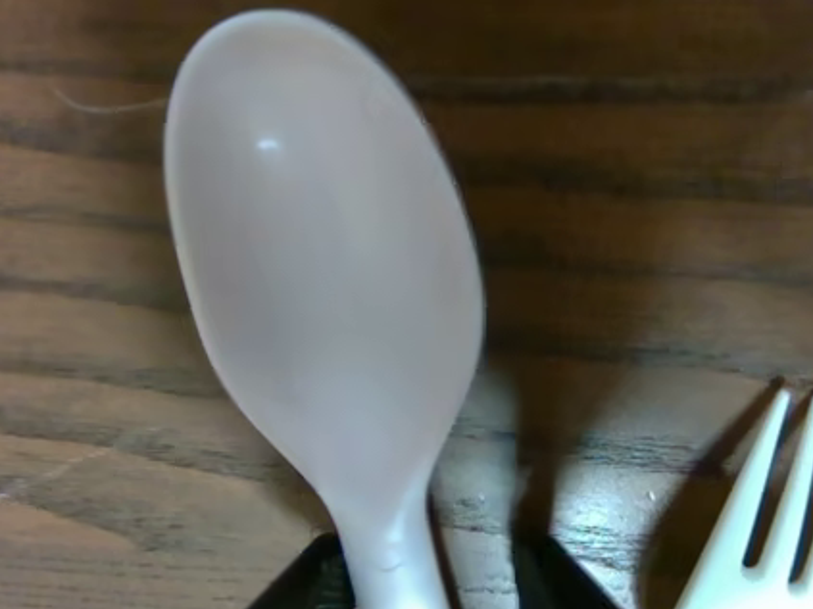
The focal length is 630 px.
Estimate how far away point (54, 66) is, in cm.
6.8
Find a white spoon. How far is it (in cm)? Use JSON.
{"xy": [318, 218], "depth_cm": 7.0}
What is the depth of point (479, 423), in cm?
8.5
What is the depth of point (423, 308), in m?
0.073
